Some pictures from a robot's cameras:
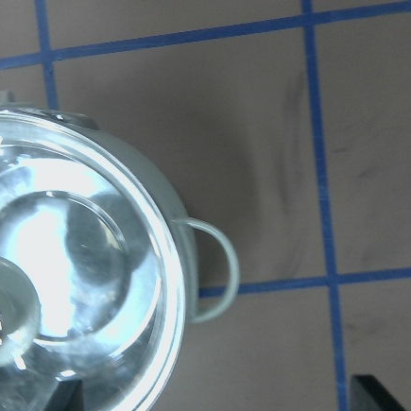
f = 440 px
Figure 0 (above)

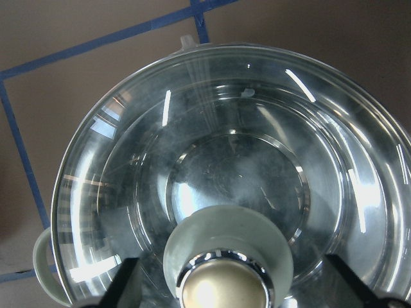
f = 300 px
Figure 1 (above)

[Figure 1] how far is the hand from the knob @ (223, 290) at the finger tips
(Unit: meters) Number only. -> 0.030
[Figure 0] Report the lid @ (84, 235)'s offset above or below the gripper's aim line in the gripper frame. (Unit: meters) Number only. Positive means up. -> 0.030
